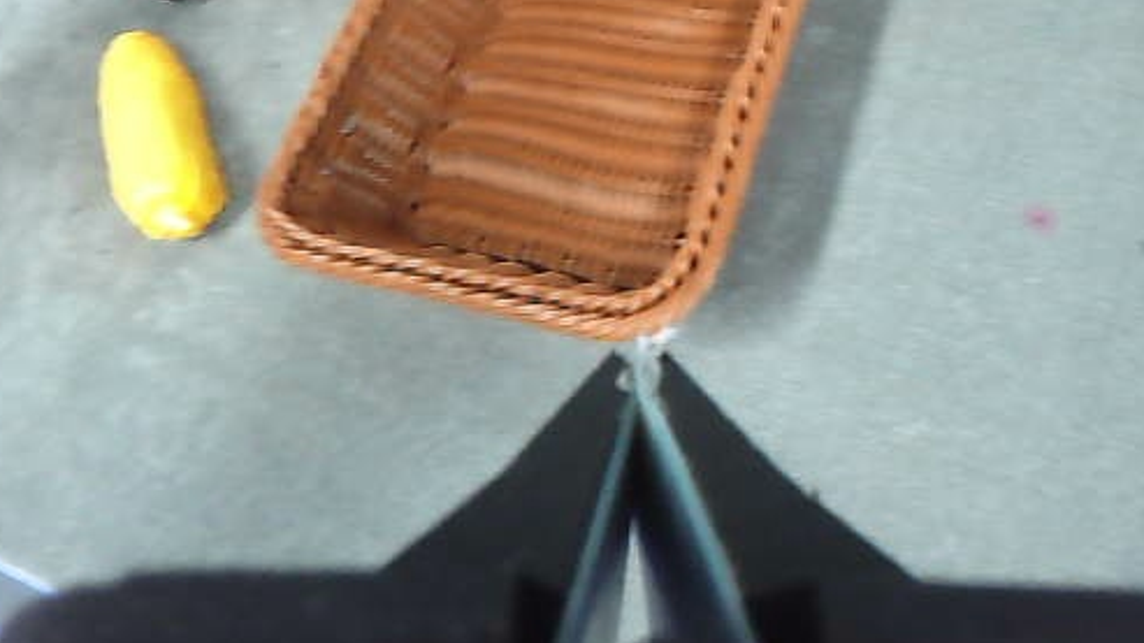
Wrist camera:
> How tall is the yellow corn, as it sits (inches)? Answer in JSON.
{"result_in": 1.3}
